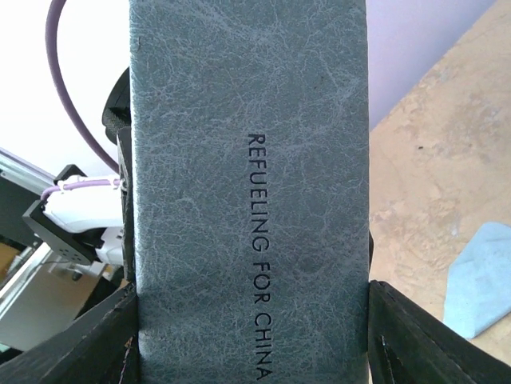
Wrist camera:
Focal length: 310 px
Q: how far the light blue cloth at (477, 298) from gripper fingers
1. 14.6 cm 2. 31.7 cm 3. 6.7 cm
A: 2
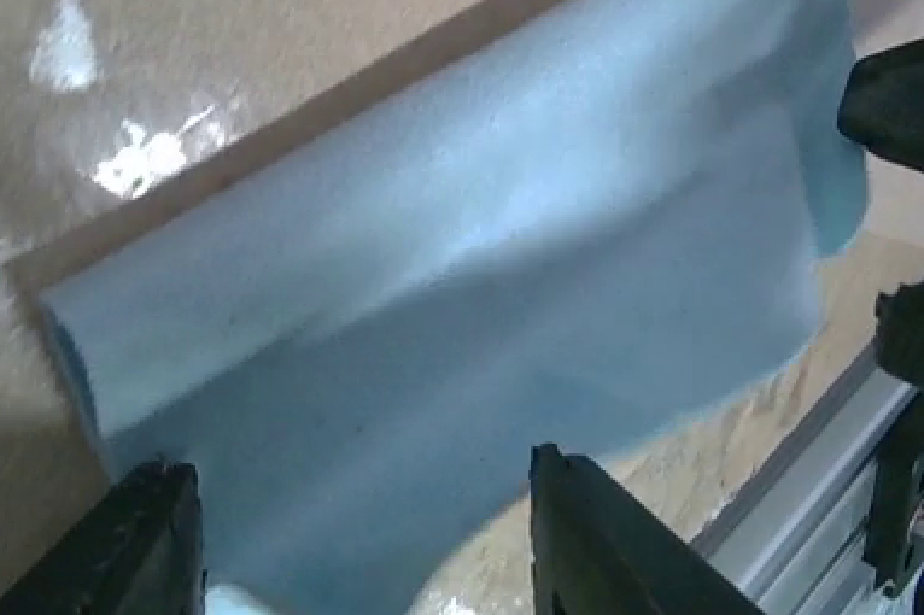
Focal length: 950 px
Q: how far the light blue cloth at (563, 242) from gripper fingers
1. 4.9 cm 2. 1.3 cm 3. 2.5 cm
A: 1
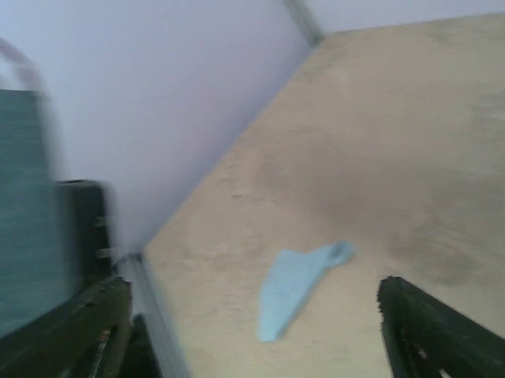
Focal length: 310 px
Q: how far the light blue cloth at (295, 272) from gripper fingers
1. 7.7 cm 2. 71.8 cm 3. 34.1 cm 4. 16.2 cm
A: 3
